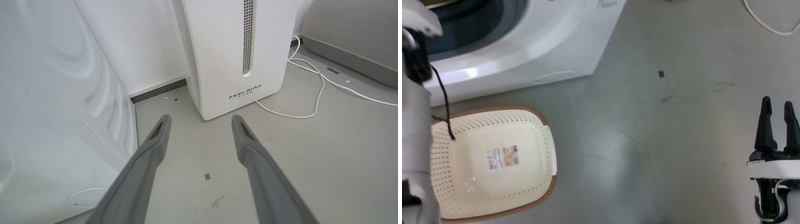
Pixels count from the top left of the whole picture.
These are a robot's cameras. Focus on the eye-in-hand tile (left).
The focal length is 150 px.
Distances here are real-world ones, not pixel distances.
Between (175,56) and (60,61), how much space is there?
53.7 centimetres

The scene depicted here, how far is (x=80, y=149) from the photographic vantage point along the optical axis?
0.306 m

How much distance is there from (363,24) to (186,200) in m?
0.963

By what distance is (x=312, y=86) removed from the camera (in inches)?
28.03

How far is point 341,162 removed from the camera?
0.455m

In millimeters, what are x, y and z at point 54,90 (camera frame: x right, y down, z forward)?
(-264, -37, 271)

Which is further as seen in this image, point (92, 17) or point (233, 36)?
point (92, 17)

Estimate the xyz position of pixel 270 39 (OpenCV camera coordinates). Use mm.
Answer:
(230, -230, 486)

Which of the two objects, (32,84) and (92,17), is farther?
(92,17)

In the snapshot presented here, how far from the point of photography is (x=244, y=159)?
0.090 metres

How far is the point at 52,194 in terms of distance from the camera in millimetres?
356

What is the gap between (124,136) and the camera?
53.4 cm

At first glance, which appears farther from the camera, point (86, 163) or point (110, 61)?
point (110, 61)

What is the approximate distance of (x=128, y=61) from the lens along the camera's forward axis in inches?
29.27

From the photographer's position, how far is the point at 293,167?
47.5 centimetres

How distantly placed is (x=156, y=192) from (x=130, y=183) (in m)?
0.505

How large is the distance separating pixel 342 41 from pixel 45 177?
3.890 ft

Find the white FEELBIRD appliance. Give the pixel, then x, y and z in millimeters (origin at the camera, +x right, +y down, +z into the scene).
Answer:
[236, 46], at (114, -194, 460)
